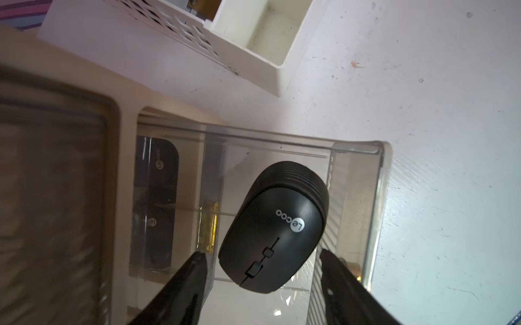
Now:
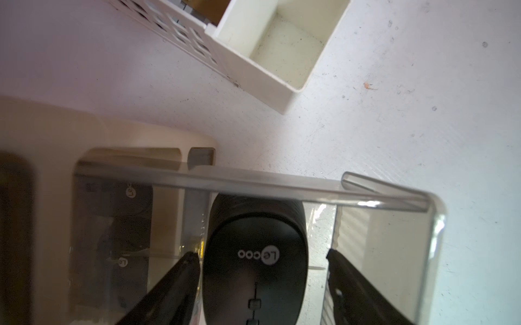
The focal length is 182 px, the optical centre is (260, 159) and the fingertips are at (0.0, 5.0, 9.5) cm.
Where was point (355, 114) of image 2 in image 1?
[344, 91]
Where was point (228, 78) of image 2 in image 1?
[229, 68]
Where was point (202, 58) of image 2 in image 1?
[206, 52]
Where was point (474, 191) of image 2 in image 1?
[465, 156]
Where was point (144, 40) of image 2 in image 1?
[159, 43]
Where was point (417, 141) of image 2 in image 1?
[406, 113]
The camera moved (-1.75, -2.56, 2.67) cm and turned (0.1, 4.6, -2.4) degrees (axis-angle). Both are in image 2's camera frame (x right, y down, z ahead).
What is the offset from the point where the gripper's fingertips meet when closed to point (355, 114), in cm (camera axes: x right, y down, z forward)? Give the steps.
Same point in image 1: (344, 91)
Lens distortion: small
With the camera's turn undone = (344, 91) rotated by (-0.1, -4.6, 2.4) degrees = (329, 97)
Disparity in x = 329 - 355 = -26 px
Pixels from centre = 329 - 260 = 69 px
Depth = (focal length × move right - pixels from centre × move ahead) / disparity = (182 × (-1.75) - 69 × 2.67) / (-26) = (-318.5 - 184.23) / (-26) = -502.73 / (-26) = 19.3 cm
Right of the camera ≈ 10.0 cm
Down from the camera ≈ -4.5 cm
From the fingertips = (right, down, depth) - fingertips = (10.0, -4.5, 19.3) - (0.0, 5.0, 9.5) = (10.0, -9.5, 9.8) cm
Would closing now pinch that exact spot? no
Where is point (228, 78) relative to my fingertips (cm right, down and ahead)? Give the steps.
Same point in image 1: (229, 68)
Lens distortion: small, but non-square pixels can throw off triangulation
Depth ≈ 19.3 cm
Right of the camera ≈ -3.4 cm
Down from the camera ≈ -8.1 cm
From the fingertips = (right, down, depth) - fingertips = (-3.4, -8.1, 19.3) - (0.0, 5.0, 9.5) = (-3.4, -13.1, 9.8) cm
Would closing now pinch that exact spot? no
